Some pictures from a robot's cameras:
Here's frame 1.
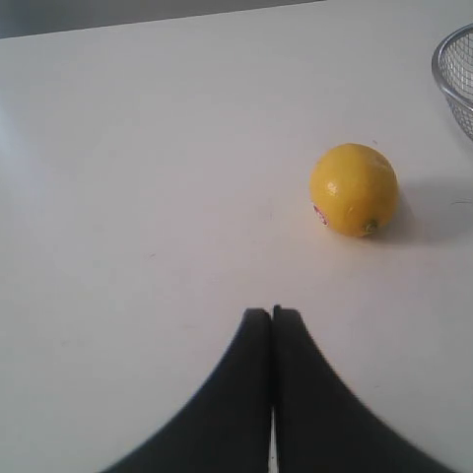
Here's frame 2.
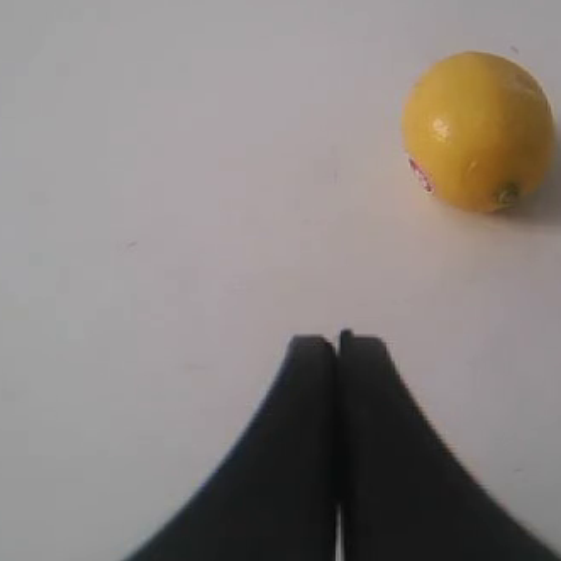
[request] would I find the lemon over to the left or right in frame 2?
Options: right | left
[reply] right
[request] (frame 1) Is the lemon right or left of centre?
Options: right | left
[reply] right
